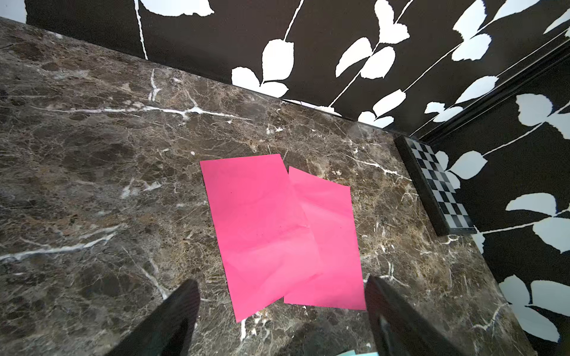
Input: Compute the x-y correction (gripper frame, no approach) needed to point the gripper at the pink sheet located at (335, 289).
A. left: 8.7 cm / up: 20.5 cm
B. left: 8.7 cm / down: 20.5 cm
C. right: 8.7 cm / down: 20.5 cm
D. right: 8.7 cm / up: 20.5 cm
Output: C
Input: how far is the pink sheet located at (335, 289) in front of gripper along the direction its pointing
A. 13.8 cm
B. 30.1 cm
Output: A
